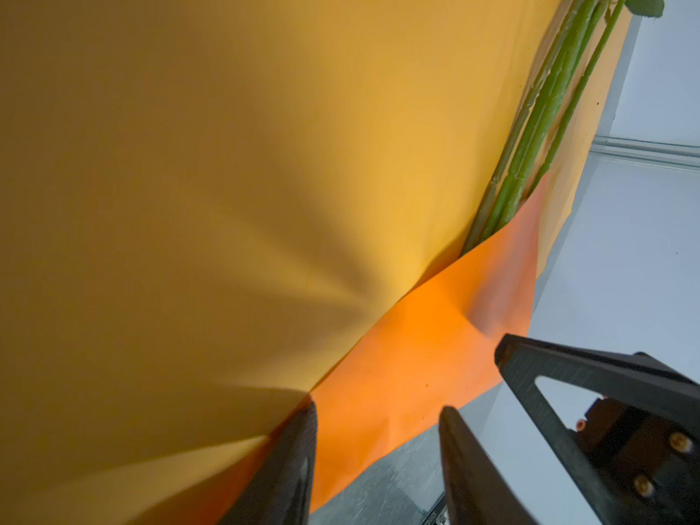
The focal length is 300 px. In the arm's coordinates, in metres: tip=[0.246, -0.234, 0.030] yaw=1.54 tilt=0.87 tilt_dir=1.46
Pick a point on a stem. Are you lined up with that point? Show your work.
Stem: at (567, 121)
Spot straight below the gripper: (326, 394)
Gap right in the picture ~ 0.212 m
Gap up in the picture ~ 0.067 m
Picture right, in the arm's axes = (cos(yaw), sin(yaw)) = (cos(1.54), sin(1.54)) = (0.031, 1.000)
Picture up, in the arm's axes = (-sin(yaw), cos(yaw)) = (-1.000, 0.031)
Move = gap right * picture right + gap up * picture up = 0.212 * (0.031, 1.000) + 0.067 * (-1.000, 0.031) = (-0.060, 0.214) m
Goal = tip + move = (0.246, -0.234) + (-0.060, 0.214) = (0.186, -0.020) m
Length of the move = sqrt((-0.060)**2 + 0.214**2) = 0.222 m
Lined up (within 0.02 m)? 0.222 >= 0.02, so no
